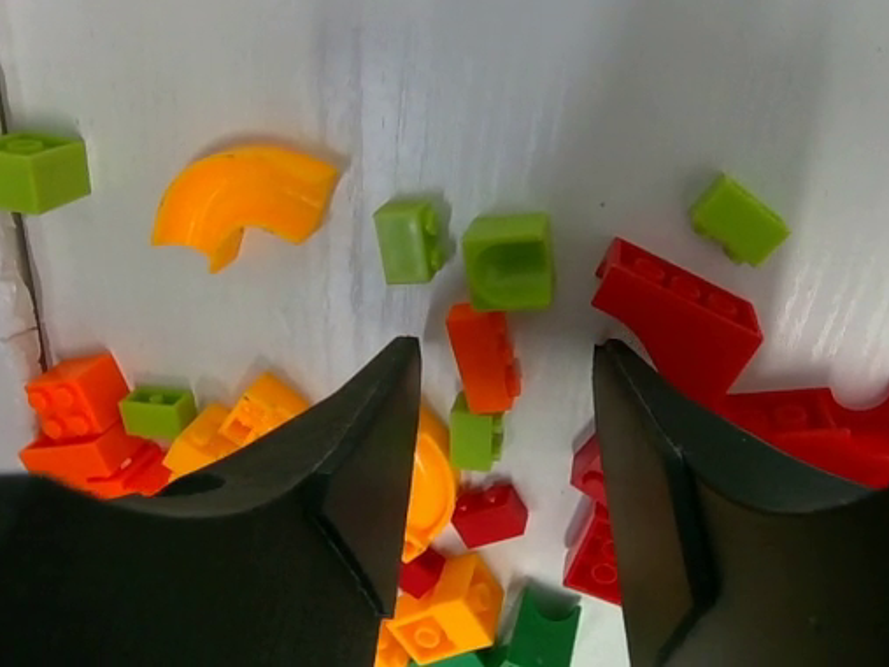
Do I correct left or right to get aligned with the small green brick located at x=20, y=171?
From what I can see, left.
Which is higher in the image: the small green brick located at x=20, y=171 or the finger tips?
In the image, the small green brick located at x=20, y=171 appears higher than the finger tips.
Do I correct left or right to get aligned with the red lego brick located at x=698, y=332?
From what I can see, right.
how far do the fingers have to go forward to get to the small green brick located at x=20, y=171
Still 2.4 centimeters.
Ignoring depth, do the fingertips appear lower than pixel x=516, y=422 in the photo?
No.
